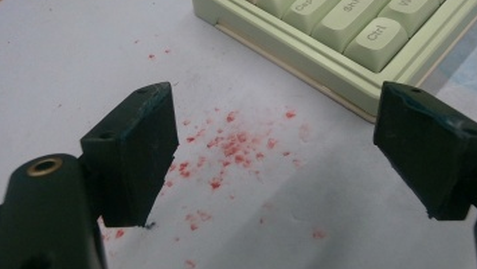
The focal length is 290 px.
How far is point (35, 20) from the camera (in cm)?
26.4
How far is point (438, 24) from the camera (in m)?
0.125
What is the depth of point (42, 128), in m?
0.192
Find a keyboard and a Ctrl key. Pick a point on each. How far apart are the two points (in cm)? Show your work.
Keyboard: pixel (356, 22), depth ≈ 12.8 cm
Ctrl key: pixel (380, 41), depth ≈ 12.0 cm
Gap across the image ≈ 1.3 cm
Depth gap = 12.8 - 12.0 = 0.8 cm
Total distance = sqrt(gap across the image^2 + depth gap^2) = sqrt(1.3^2 + 0.8^2) = 1.5 cm
